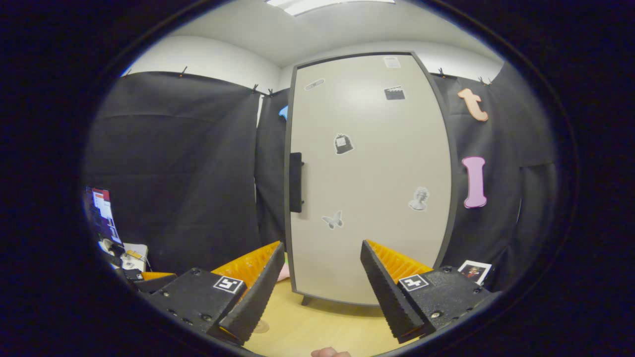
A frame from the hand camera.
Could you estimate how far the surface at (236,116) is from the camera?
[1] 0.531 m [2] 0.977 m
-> [2]
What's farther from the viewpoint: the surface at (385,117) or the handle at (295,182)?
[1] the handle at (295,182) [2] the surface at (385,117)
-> [1]
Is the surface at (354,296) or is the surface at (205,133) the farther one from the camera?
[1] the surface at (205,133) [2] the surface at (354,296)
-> [1]
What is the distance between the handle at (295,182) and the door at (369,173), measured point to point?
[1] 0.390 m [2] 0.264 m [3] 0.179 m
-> [3]
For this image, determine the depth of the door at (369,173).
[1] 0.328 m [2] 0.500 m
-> [1]
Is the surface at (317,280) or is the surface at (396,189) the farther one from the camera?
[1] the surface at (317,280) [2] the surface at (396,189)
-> [1]
